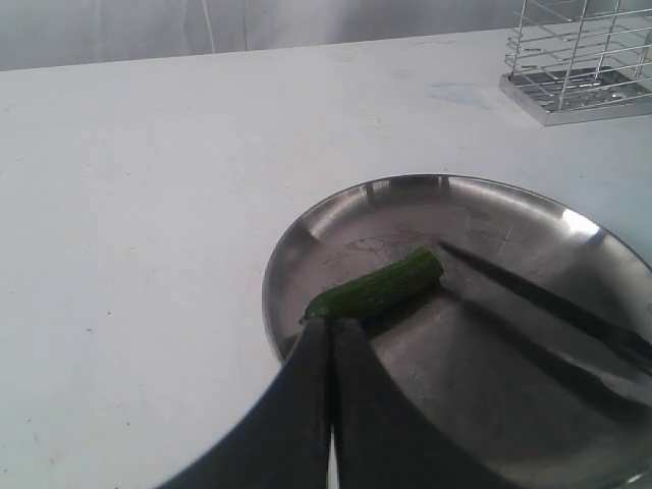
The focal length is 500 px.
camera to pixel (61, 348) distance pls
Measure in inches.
Maybe 11.1 in.
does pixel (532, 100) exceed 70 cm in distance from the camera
nope
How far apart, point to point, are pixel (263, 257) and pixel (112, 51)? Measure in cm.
approx 47.9 cm
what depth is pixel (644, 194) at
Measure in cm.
That's 42.6 cm.
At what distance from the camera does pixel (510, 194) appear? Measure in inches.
I'd estimate 14.5 in.
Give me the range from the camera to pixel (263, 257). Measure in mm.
I'd say 352 mm.
